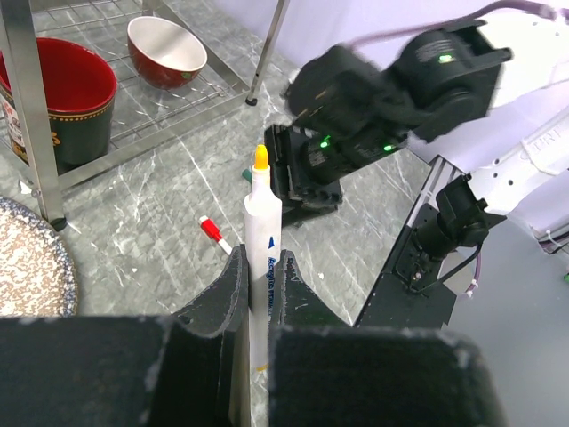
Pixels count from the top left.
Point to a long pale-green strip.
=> I can't find the long pale-green strip in this picture.
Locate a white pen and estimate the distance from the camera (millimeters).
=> (x=261, y=226), 114 millimetres
